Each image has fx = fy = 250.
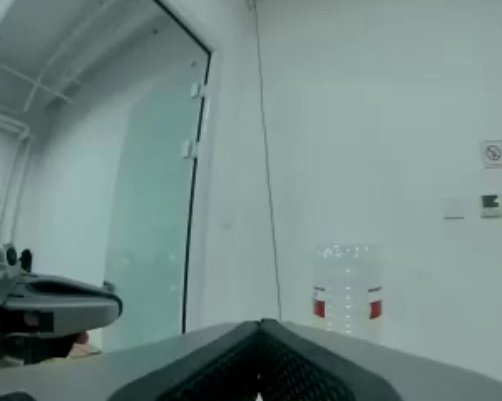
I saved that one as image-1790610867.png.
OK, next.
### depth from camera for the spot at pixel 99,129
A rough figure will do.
roughly 223 cm

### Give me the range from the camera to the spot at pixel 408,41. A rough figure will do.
roughly 104 cm

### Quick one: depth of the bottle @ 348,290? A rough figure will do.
roughly 76 cm

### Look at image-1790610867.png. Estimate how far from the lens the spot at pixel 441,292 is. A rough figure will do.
roughly 80 cm

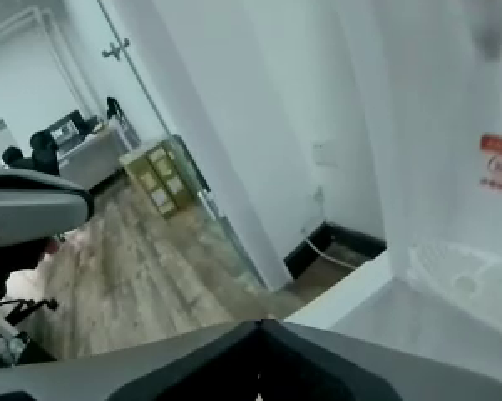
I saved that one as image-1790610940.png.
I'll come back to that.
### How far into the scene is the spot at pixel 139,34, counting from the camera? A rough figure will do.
roughly 45 cm

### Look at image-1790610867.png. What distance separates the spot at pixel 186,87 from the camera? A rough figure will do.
roughly 133 cm

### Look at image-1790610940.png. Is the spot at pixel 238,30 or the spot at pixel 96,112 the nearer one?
the spot at pixel 238,30

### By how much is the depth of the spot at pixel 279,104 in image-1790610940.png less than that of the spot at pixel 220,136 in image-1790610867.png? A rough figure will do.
57 cm

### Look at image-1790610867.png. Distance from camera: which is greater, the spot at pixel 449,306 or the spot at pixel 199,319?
the spot at pixel 199,319

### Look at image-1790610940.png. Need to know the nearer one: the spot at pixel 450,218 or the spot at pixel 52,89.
the spot at pixel 450,218

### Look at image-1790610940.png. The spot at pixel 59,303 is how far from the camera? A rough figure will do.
roughly 136 cm

